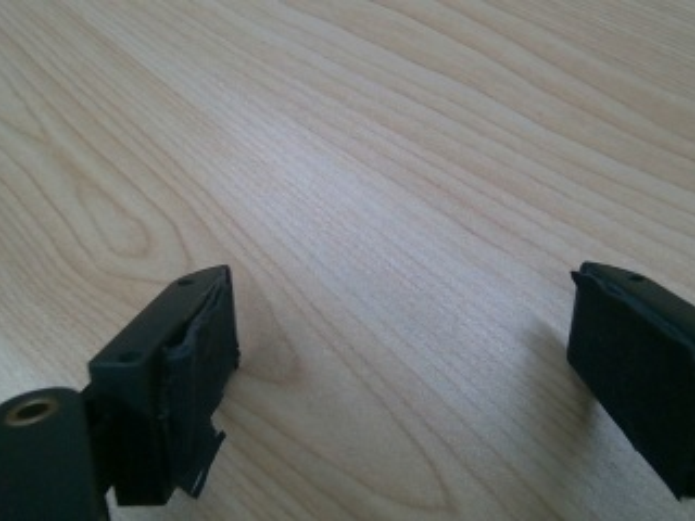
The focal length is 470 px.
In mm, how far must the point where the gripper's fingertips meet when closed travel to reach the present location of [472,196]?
35

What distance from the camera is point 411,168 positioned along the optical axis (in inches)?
5.18

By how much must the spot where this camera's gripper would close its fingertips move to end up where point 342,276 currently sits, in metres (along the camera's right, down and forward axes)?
(-0.014, -0.002, 0.004)

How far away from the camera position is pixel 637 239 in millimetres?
119

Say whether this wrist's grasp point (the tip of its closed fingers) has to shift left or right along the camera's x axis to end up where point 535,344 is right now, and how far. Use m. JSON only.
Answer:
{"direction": "right", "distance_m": 0.030}

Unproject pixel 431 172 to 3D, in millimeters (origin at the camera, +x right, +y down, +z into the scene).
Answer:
(23, -24, 131)

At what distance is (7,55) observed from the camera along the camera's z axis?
0.519ft

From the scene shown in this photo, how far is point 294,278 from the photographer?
116mm

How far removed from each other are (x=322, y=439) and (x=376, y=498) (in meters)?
0.016

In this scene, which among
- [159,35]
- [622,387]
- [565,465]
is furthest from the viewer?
[159,35]

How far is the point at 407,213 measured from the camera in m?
0.124

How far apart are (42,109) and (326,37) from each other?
9.1 cm

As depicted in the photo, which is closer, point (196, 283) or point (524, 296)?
point (196, 283)

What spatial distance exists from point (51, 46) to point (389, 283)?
0.141m

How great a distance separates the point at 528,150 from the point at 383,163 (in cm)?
4.2

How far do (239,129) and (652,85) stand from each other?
12.9 cm

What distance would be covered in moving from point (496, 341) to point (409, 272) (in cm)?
2.6

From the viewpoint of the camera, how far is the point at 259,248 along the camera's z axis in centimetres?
12.0

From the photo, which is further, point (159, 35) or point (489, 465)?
point (159, 35)

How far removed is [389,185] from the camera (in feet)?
0.422

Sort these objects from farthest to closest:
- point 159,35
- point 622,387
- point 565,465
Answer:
point 159,35, point 565,465, point 622,387

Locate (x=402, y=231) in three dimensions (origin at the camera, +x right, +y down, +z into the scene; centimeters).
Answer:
(1.4, -0.8, 12.2)

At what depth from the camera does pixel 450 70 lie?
15.0 centimetres

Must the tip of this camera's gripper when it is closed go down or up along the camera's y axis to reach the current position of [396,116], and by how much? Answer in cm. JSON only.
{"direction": "up", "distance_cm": 5.0}

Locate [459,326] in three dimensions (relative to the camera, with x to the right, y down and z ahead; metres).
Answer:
(0.026, 0.015, 0.109)

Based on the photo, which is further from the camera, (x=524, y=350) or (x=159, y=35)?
(x=159, y=35)

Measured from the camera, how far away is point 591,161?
0.430 ft
